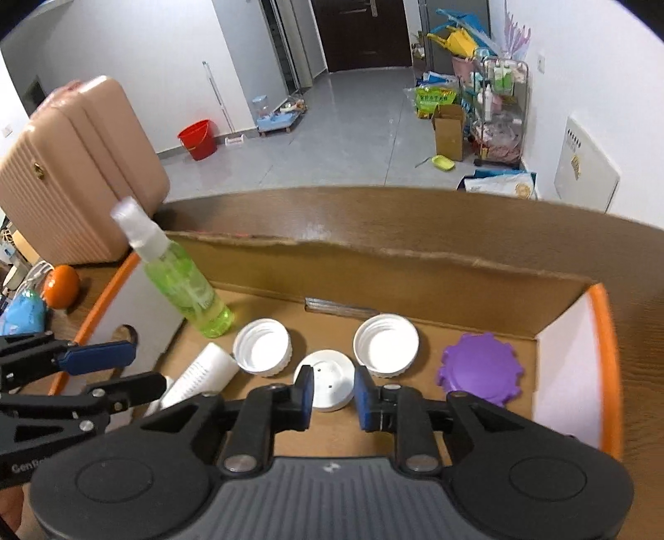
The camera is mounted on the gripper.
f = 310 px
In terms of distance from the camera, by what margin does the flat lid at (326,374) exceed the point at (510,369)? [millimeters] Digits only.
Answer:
32
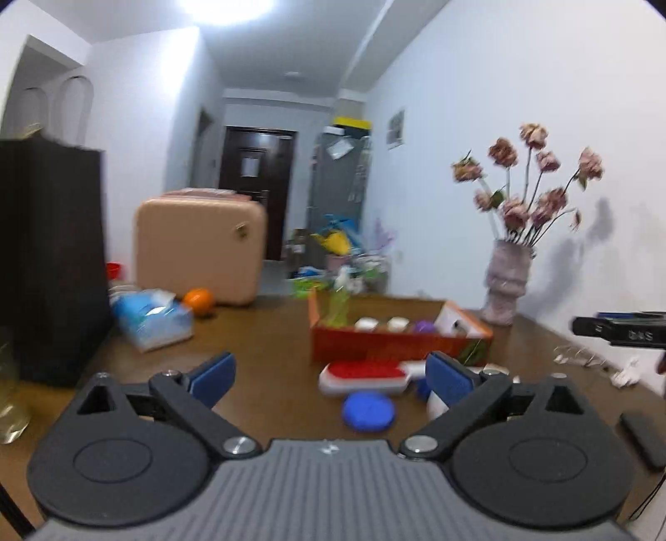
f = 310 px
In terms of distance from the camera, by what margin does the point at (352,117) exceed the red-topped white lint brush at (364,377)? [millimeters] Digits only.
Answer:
3189
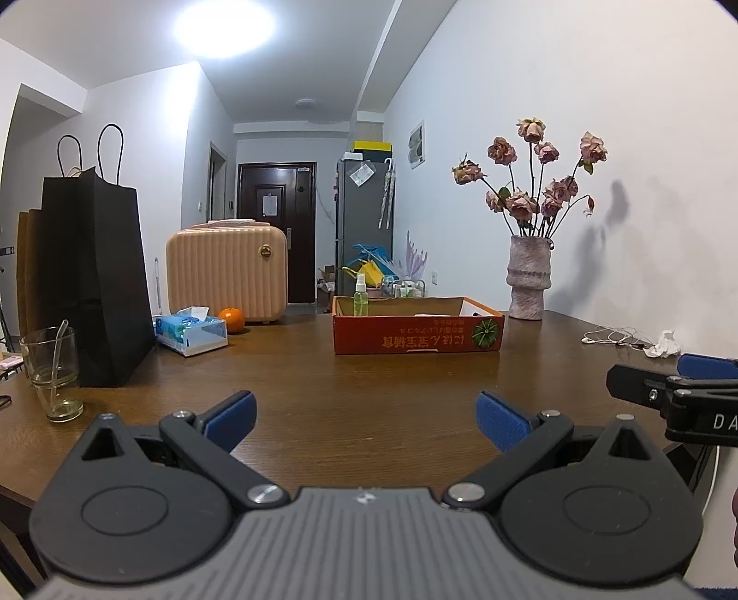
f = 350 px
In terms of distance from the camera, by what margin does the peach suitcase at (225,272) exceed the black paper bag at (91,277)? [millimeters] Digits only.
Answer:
399
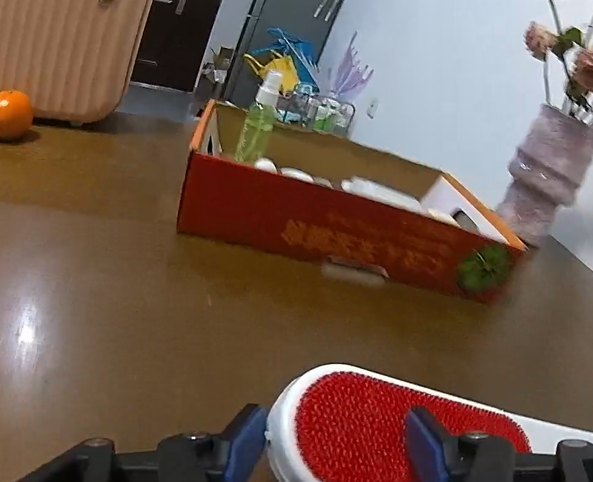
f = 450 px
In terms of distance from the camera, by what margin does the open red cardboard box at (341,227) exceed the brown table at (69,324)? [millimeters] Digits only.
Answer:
141
